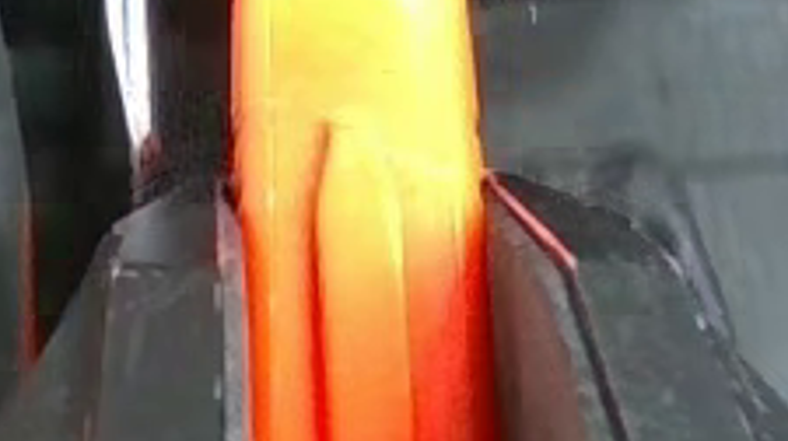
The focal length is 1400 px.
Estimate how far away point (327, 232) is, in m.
0.087
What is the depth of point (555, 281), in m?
0.079
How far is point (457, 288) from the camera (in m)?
0.087
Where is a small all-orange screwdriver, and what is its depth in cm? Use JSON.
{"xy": [355, 362], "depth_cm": 8.4}
